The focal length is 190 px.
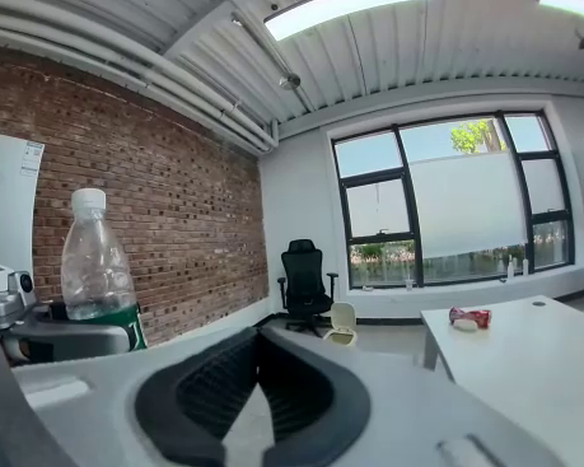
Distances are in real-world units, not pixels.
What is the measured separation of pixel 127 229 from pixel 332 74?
2602 mm

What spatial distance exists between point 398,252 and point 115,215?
3058 mm

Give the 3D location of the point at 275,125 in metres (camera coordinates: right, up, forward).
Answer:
(-0.207, 1.598, 2.604)

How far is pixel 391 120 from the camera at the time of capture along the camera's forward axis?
2.316 metres

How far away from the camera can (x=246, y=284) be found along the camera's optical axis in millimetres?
2316

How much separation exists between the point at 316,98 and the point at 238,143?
1210 mm

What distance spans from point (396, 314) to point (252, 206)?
7.626 feet

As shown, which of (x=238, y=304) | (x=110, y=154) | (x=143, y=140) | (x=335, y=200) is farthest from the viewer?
(x=335, y=200)

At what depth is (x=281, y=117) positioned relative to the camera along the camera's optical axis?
2571 mm

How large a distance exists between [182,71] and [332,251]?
8.124 feet

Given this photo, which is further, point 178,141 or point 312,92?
point 312,92

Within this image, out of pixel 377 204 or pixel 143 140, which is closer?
pixel 143 140

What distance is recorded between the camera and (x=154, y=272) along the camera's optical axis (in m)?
1.250

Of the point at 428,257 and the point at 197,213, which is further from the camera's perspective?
the point at 428,257

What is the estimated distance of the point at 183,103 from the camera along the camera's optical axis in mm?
1472

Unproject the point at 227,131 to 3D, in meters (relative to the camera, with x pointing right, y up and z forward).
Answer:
(-0.758, 1.252, 2.077)

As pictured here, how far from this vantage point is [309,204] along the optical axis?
2.611 meters

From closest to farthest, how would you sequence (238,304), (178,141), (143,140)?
(143,140), (178,141), (238,304)

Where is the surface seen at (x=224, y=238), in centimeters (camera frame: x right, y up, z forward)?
(-75.3, -5.8, 204.9)

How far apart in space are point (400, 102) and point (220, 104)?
7.126ft

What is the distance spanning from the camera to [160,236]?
1.340m

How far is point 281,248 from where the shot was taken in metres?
2.756

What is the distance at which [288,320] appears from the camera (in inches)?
99.31
